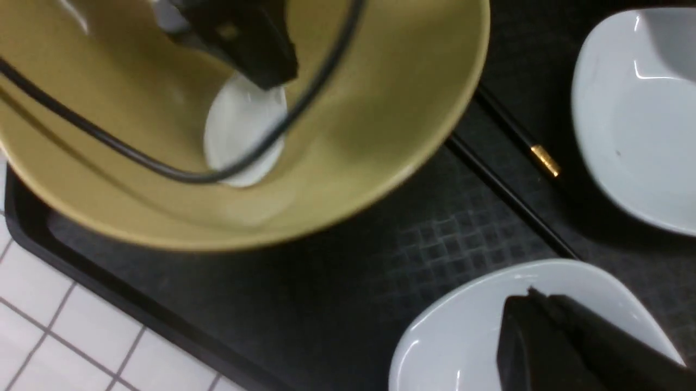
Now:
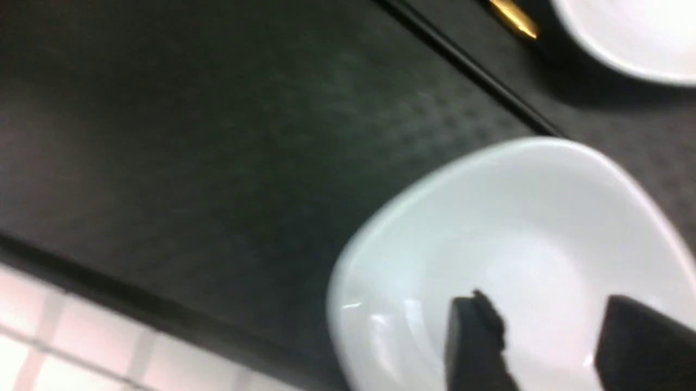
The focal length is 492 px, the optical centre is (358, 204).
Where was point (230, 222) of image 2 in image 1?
[296, 294]
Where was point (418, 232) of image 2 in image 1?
[459, 323]
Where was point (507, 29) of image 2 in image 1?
[537, 168]
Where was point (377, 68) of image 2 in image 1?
[434, 186]
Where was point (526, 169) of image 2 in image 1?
[553, 282]
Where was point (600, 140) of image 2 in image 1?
[614, 271]
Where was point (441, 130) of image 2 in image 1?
[482, 243]
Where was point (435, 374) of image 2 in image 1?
on the gripper
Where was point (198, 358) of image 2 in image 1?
out of view
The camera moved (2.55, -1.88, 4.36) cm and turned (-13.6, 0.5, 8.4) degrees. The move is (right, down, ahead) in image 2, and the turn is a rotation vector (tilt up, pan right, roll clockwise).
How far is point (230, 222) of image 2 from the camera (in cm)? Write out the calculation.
Same point in image 1: (296, 294)
Lens distortion: small
Without the rotation = (296, 294) rotated by (13.6, -0.5, -8.4) degrees = (298, 185)
Shift in x = 298 - 230 = 68 px
Pixels from centre = 298 - 358 = -60 px
Depth = (focal length * move right - pixels from centre * move ahead) / shift = (492 * 2.55 - (-60) * 4.36) / 68 = (1254.6 - (-261.6)) / 68 = 1516.2 / 68 = 22.3 cm
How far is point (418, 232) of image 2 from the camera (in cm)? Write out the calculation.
Same point in image 1: (459, 323)
Lens distortion: small
Without the rotation = (459, 323) rotated by (13.6, -0.5, -8.4) degrees = (460, 189)
Shift in y = 189 - 232 = -43 px
Pixels from centre = 189 - 204 = -15 px
Depth = (focal length * move down - pixels from centre * move ahead) / shift = (492 * (-1.88) - (-15) * 4.36) / (-43) = (-924.96 - (-65.4)) / (-43) = -859.56 / (-43) = 20.0 cm
